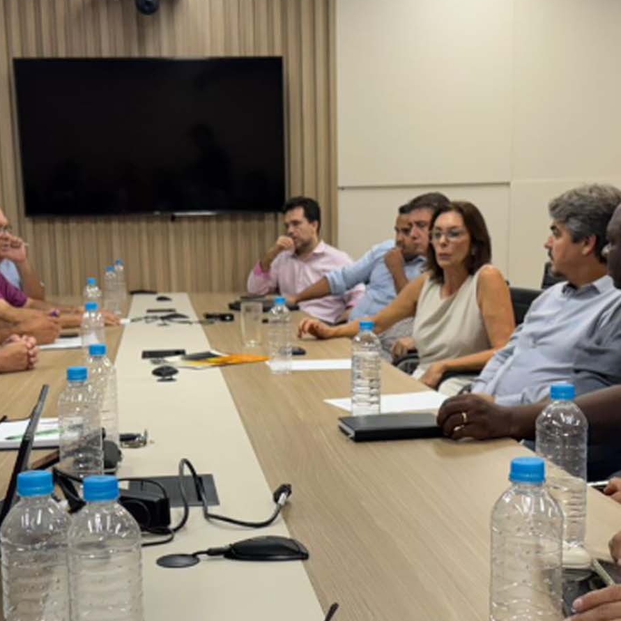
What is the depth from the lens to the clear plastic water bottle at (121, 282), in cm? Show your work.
Opposite edges: (118, 258), (125, 313)
Actual size across the line of sight: about 38.4 cm
Size in pixels = sqrt((125 - 118)^2 + (313 - 258)^2) = 55 px
Focal length: about 920 px
Distance from the camera = focal length * actual size / size in pixels = 920 * 38.4 / 55 = 642.3 cm
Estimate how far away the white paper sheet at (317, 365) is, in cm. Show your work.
Opposite edges: (290, 365), (350, 364)
Actual size across the line of sight: about 21.1 cm
Size in pixels = sqrt((350 - 290)^2 + (365 - 364)^2) = 60 px
Distance from the camera = focal length * actual size / size in pixels = 920 * 21.1 / 60 = 323.5 cm
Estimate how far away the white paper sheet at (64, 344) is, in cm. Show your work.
Opposite edges: (40, 345), (83, 343)
Actual size across the line of sight: about 18.5 cm
Size in pixels = sqrt((83 - 40)^2 + (345 - 343)^2) = 43 px
Distance from the camera = focal length * actual size / size in pixels = 920 * 18.5 / 43 = 395.8 cm
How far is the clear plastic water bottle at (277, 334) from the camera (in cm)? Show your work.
Opposite edges: (278, 296), (280, 372)
Actual size across the line of sight: about 28.2 cm
Size in pixels = sqrt((280 - 278)^2 + (372 - 296)^2) = 76 px
Distance from the camera = focal length * actual size / size in pixels = 920 * 28.2 / 76 = 341.4 cm
